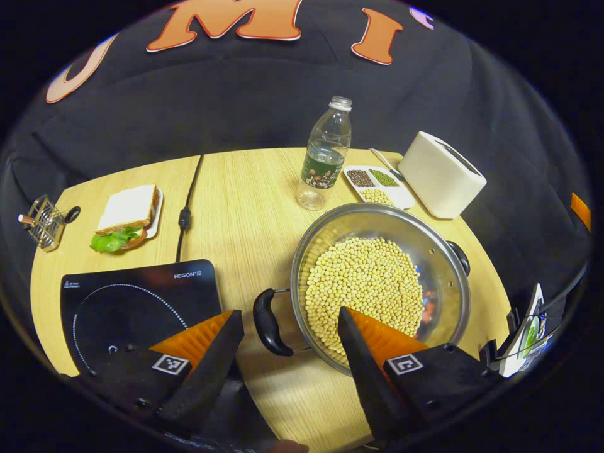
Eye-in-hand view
The spot at pixel <211, 277> is how far from the camera in centimeters? Leave out the unit. 18.2
Does the black induction cooktop near <130, 302> or the steel pot near <438, 251> sit farther from the camera? steel pot
the camera and the plate near <153, 225> less than 11cm apart? Yes or no? No
Let me know the depth of the white toaster near <441, 175>. I need it in centimeters. Leave out the unit. 34.6
Between the spot at pixel <234, 290> and the black induction cooktop near <130, 302>, how far is it in centimeters? Leave out the unit. 12.7
Which is farther away in this picture, the spot at pixel <362, 202> or the spot at pixel <244, 123>? spot at pixel <244, 123>
The steel pot near <438, 251> from the white toaster near <441, 175>, distance in centimeters? Leave out the unit. 22.5
What's the distance between the spot at pixel <362, 202> and the plate near <153, 225> in centimeters? Leave out the unit. 30.3
